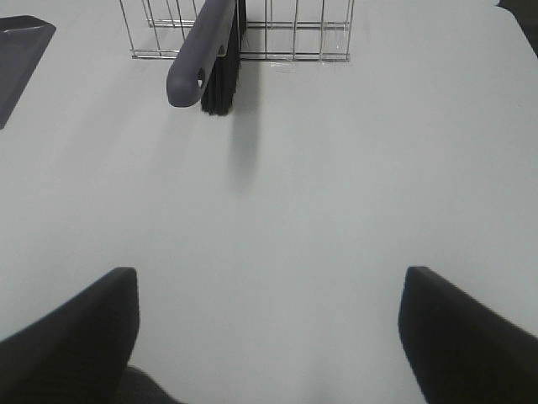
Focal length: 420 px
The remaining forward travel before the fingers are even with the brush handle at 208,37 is 29.9cm.
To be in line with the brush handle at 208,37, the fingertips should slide 4.8cm to the left.
